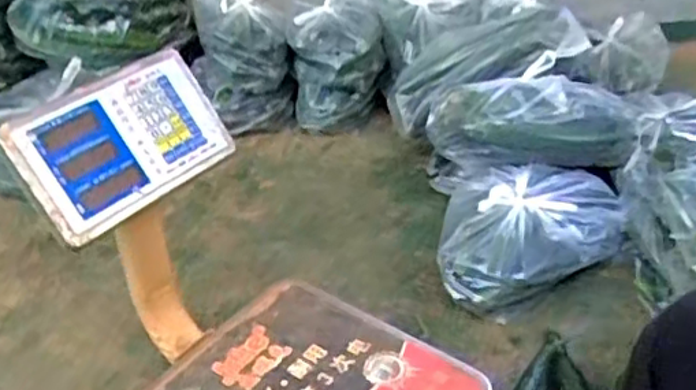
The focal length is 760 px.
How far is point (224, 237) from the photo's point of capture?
132.8cm

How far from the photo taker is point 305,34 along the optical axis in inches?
55.10

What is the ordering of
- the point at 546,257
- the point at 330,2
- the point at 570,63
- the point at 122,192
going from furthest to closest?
the point at 330,2
the point at 570,63
the point at 546,257
the point at 122,192

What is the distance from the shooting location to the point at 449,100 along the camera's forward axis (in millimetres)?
1197

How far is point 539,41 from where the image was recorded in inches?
49.91

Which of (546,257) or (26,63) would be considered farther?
(26,63)

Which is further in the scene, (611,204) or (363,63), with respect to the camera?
(363,63)

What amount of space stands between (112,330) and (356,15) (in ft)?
2.260

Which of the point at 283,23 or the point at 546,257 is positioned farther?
the point at 283,23

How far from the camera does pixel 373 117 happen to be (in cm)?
153.5

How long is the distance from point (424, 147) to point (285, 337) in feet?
1.855

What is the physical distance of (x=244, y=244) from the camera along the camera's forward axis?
4.339ft

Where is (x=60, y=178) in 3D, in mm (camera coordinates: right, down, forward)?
(-296, -17, 798)

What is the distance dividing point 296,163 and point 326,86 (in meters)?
0.209

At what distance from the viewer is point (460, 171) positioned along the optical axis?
1.231m

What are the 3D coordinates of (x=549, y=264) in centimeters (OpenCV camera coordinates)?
(28.2, 9.8, 106.5)

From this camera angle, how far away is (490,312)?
1.060m

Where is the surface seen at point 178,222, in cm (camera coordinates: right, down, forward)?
(-28.6, 4.6, 130.2)

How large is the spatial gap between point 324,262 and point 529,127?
432 millimetres

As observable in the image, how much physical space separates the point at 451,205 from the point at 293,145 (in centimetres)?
51.7

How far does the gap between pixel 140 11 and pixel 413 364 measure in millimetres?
874

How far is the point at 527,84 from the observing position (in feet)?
4.010

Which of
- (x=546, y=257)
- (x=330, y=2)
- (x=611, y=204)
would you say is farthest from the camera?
(x=330, y=2)
